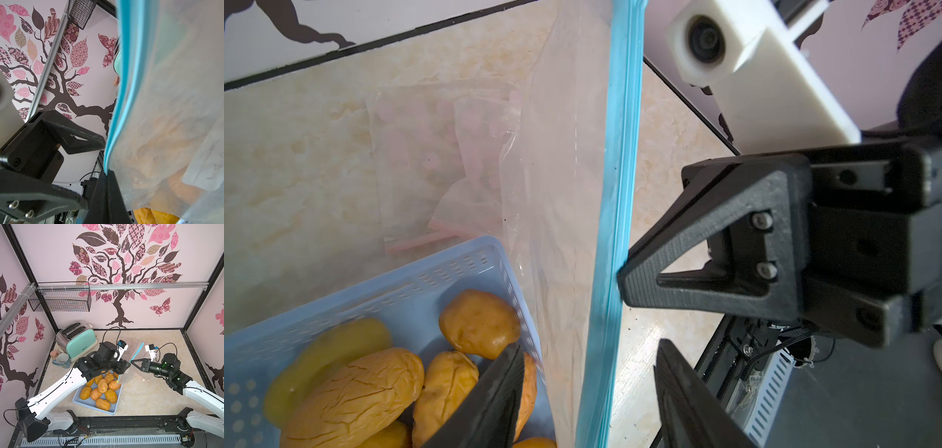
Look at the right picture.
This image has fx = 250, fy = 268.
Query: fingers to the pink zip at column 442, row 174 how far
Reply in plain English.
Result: 36.4cm, roughly.
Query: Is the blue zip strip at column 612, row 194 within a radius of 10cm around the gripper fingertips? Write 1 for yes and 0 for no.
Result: 1
